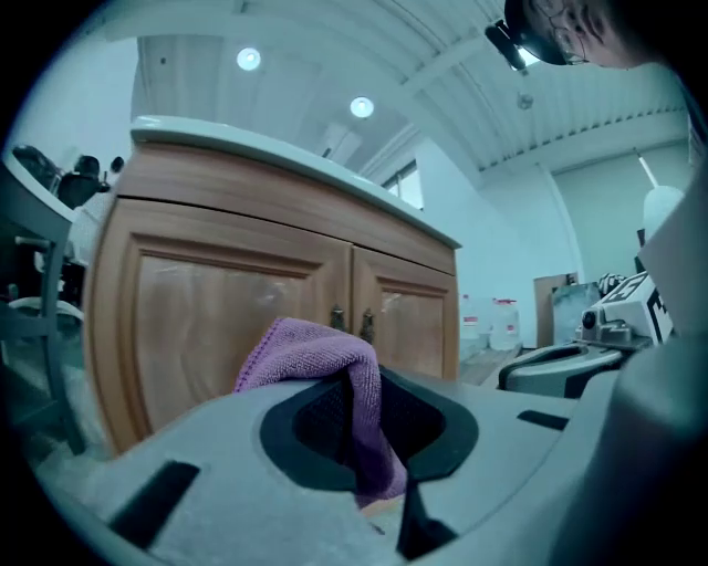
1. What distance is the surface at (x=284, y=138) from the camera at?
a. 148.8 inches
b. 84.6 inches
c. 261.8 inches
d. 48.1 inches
a
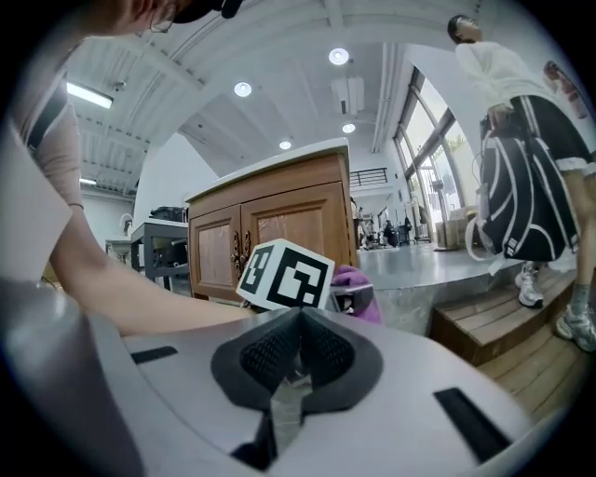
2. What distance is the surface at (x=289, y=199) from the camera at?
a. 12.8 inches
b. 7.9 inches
a
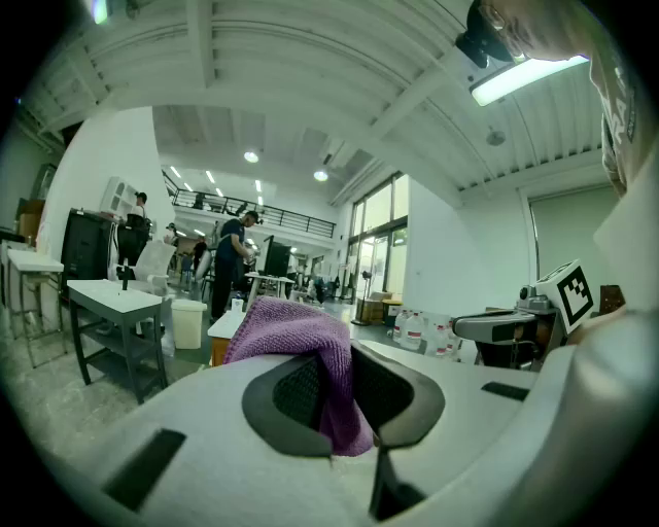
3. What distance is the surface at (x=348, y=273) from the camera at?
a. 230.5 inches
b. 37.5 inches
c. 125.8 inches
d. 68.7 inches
a
